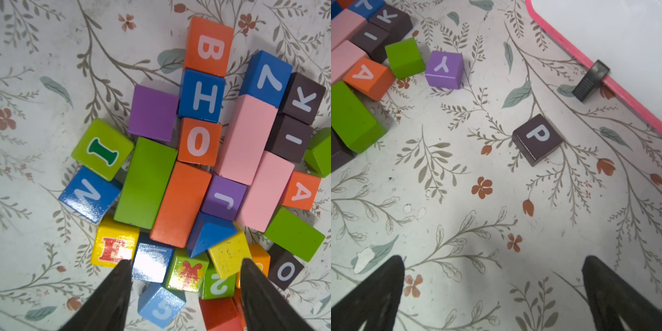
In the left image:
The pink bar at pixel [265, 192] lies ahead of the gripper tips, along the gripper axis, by 6.5 cm.
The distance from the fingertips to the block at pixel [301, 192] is 11.8 cm.
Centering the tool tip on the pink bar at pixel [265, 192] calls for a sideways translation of 6.2 cm right.
